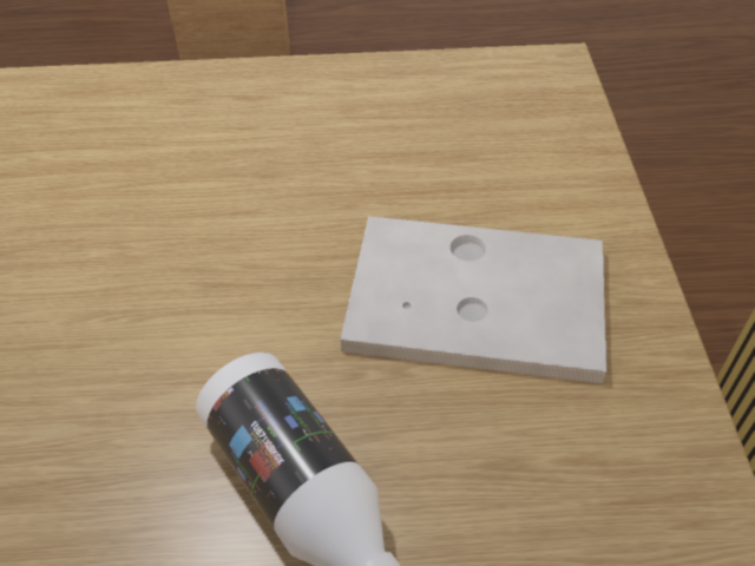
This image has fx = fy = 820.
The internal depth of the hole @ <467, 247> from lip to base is 0.9 cm.
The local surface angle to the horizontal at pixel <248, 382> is 0°.
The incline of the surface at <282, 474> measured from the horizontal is 28°.
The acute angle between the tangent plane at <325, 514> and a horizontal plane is 34°.
